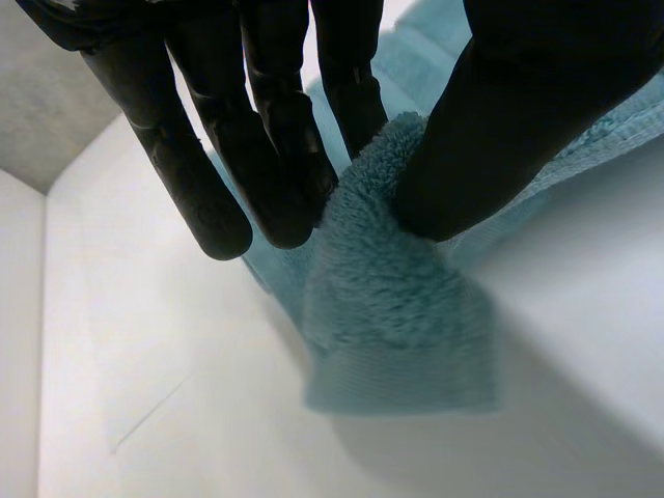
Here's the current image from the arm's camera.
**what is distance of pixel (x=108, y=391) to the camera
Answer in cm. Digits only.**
29.9

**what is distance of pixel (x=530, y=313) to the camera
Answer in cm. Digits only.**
17.4

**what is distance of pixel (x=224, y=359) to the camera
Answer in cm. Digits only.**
25.9

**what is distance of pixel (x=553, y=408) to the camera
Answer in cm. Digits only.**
15.5

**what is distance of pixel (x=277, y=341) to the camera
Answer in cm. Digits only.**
24.4

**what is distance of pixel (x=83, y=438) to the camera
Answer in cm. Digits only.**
28.8

